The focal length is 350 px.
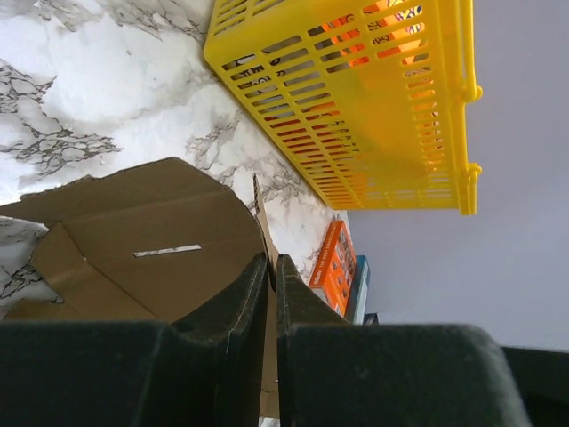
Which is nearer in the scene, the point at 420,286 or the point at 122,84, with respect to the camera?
the point at 122,84

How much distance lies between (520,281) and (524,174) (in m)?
0.216

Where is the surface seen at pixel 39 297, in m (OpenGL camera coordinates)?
(-0.138, -0.045, -0.193)

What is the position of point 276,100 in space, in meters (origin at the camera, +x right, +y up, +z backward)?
(-0.011, 0.130, -0.384)

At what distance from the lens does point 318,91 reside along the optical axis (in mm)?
361

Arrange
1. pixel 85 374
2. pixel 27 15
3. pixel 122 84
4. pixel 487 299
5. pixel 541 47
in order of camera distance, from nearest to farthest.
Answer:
pixel 85 374, pixel 27 15, pixel 122 84, pixel 541 47, pixel 487 299

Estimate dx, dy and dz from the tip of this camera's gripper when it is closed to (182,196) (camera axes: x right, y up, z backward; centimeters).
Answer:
(-3.5, 2.7, 0.9)

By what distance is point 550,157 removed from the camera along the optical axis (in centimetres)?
63.0

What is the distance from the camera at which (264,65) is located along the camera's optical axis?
0.339 meters

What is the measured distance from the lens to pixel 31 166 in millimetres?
197

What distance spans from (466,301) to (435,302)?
0.064 m

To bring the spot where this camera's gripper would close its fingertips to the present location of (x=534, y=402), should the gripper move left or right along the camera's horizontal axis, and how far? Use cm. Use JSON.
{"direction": "right", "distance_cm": 11.2}

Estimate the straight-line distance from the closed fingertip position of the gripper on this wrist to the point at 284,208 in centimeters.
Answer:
33.7

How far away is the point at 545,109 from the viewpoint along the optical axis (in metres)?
0.619

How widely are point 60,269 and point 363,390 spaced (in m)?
0.217

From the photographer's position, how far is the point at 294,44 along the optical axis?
12.28 inches

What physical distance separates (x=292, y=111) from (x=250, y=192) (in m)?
0.104

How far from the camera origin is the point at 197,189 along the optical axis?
0.134 m

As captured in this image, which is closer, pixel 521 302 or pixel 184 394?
pixel 184 394

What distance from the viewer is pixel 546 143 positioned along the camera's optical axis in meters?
0.629

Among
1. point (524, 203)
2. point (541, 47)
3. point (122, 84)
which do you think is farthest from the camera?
point (524, 203)

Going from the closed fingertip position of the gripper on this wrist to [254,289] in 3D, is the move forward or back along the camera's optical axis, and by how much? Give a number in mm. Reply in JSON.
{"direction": "back", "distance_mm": 47}

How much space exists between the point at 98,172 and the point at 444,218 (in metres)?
0.675

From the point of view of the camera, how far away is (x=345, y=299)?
0.597 m

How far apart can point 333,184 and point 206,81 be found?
0.260 metres

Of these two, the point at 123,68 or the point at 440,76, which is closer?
the point at 123,68

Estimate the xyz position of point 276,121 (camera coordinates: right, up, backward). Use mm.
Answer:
(-12, 115, -418)
